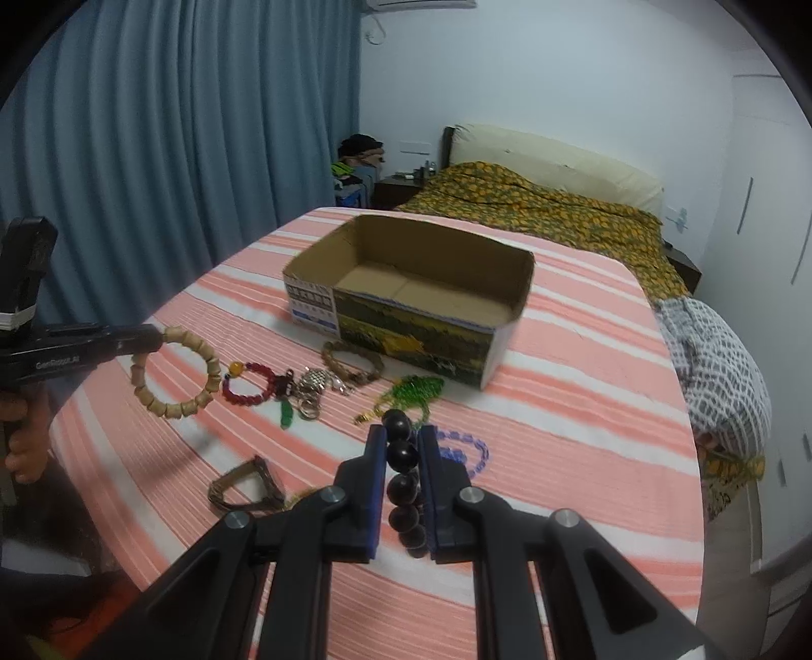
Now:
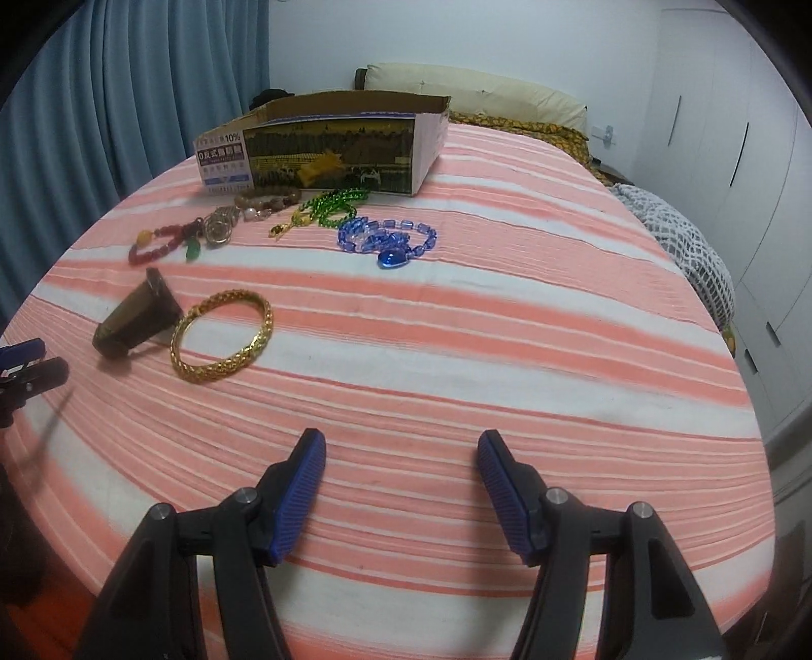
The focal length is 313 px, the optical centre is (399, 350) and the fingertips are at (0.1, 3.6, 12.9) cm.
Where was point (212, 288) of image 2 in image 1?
[308, 475]
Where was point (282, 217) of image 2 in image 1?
[366, 397]
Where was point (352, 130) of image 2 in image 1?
[437, 328]
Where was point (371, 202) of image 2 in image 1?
[443, 395]
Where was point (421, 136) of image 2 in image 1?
[497, 344]
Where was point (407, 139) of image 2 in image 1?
[483, 348]
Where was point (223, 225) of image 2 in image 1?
[313, 396]
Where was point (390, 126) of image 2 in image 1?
[470, 334]
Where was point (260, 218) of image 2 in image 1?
[345, 392]
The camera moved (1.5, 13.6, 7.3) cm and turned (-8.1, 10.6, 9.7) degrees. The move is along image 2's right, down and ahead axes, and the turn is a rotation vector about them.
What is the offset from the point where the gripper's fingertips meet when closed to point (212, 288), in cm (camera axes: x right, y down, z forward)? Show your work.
In image 1: (308, 475)
Lens distortion: too large to triangulate
Estimated depth ≈ 18.7 cm
Right of the camera ≈ -13.1 cm
Down from the camera ≈ -4.3 cm
Offset = (right, down, depth) - fingertips = (-13.1, -4.3, 18.7) - (0.1, 3.6, 12.9) = (-13.2, -7.9, 5.8) cm
Between the fingers? no
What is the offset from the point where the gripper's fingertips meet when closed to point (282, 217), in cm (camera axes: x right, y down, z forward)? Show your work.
In image 1: (366, 397)
Lens distortion: too large to triangulate
Estimated depth ≈ 25.1 cm
Right of the camera ≈ -10.7 cm
Down from the camera ≈ -12.1 cm
Offset = (right, down, depth) - fingertips = (-10.7, -12.1, 25.1) - (0.1, 3.6, 12.9) = (-10.8, -15.7, 12.2) cm
Between the fingers? no
